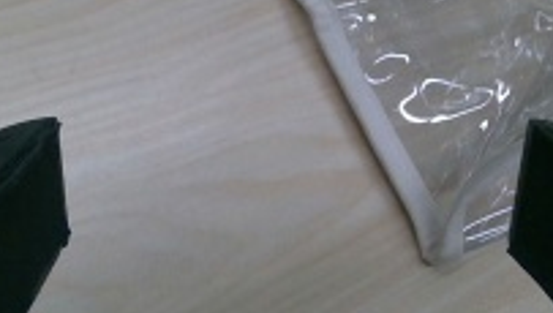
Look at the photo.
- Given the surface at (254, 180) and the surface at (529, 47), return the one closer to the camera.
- The surface at (254, 180)
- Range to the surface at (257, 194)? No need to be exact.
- 21 cm
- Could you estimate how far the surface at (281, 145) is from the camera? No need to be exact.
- 22 cm
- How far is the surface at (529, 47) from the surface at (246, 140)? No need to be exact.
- 13 cm
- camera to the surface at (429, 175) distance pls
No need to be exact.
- 22 cm
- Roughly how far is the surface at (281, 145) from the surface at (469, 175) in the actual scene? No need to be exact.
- 7 cm
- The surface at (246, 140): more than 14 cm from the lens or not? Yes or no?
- Yes
